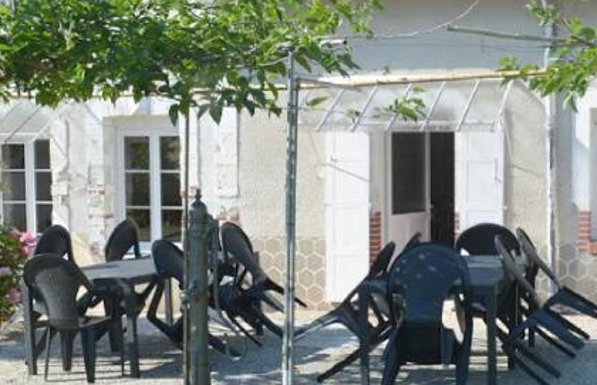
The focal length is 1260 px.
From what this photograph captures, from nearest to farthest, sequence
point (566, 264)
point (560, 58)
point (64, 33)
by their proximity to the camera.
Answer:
point (64, 33)
point (560, 58)
point (566, 264)

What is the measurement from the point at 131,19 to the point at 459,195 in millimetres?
6046

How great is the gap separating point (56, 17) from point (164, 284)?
4.25 m

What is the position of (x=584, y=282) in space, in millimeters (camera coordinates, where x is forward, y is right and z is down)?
(12810, 2919, 912)

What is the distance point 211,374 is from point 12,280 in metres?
2.49

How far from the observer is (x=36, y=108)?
1435 cm

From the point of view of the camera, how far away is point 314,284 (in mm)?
13728

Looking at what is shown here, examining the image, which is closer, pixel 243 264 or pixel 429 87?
pixel 243 264

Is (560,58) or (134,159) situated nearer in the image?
(560,58)

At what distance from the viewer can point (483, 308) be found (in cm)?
899

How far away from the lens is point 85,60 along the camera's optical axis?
25.1 ft

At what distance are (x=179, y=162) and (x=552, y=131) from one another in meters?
4.18

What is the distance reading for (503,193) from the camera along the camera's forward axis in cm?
1291

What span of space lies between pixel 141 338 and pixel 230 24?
432cm

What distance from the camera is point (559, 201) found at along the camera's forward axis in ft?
42.2

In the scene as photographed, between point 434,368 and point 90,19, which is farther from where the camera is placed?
point 434,368

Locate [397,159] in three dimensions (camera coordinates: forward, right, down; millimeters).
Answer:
(14440, 1135, -375)

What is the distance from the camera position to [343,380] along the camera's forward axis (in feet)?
30.8

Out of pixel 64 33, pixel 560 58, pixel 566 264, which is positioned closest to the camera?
pixel 64 33

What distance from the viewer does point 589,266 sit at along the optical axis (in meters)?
12.8

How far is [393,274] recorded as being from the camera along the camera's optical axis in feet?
28.2

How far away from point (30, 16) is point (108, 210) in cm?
686

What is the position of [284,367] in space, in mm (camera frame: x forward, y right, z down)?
(7760, -83, 1078)
